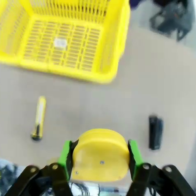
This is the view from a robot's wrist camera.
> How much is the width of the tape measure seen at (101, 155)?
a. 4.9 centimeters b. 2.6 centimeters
a
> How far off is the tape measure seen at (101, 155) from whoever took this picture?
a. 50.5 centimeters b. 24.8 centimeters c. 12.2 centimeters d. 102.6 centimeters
c
